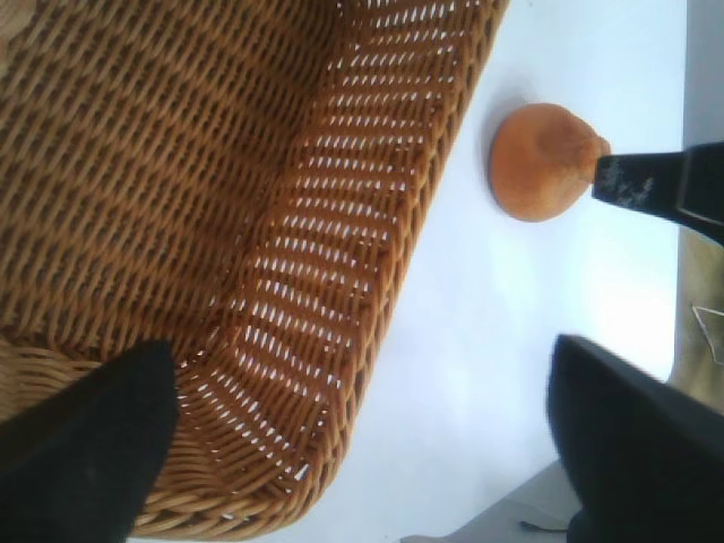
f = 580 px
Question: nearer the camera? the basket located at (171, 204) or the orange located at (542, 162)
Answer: That's the basket.

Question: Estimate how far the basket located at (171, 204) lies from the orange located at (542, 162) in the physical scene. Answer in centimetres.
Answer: Roughly 25.2 cm in a straight line.

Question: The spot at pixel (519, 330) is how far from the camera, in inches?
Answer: Its depth is about 18.5 in.

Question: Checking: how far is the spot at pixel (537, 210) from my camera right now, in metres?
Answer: 0.417 m from the camera.

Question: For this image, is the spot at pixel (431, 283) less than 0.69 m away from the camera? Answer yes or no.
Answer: Yes.

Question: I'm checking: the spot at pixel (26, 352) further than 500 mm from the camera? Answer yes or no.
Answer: No.

